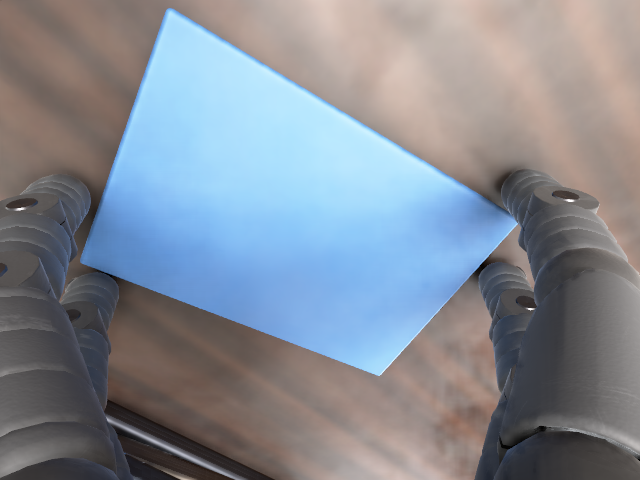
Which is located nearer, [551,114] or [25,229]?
[25,229]

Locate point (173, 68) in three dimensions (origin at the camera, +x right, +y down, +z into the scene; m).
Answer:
(-0.041, -0.047, 0.107)

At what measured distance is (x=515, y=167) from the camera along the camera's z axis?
0.431ft

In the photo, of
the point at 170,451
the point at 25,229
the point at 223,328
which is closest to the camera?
the point at 25,229

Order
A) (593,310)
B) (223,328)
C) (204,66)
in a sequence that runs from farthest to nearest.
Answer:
(223,328) → (204,66) → (593,310)

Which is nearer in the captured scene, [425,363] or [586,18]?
[586,18]

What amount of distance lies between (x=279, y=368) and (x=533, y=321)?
0.410ft

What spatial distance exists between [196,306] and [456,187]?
104mm

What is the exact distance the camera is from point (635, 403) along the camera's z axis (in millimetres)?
47

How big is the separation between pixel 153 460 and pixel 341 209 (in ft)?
0.462

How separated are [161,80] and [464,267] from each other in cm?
12.0

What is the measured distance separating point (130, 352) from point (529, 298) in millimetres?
154

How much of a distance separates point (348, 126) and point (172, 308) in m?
0.097

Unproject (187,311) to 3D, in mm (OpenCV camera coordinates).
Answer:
(-52, 28, 153)

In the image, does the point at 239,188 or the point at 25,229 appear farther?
the point at 239,188

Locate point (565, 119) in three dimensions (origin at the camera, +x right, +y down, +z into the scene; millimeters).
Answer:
(79, -39, 124)

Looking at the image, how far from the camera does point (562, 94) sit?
0.394 feet

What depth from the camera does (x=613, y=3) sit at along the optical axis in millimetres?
109

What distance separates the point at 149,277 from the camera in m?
0.141

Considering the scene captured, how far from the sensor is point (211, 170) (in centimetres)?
12.2

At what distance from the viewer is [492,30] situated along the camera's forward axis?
0.110m

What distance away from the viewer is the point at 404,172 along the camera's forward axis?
0.127 m

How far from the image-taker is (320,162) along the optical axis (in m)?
0.123
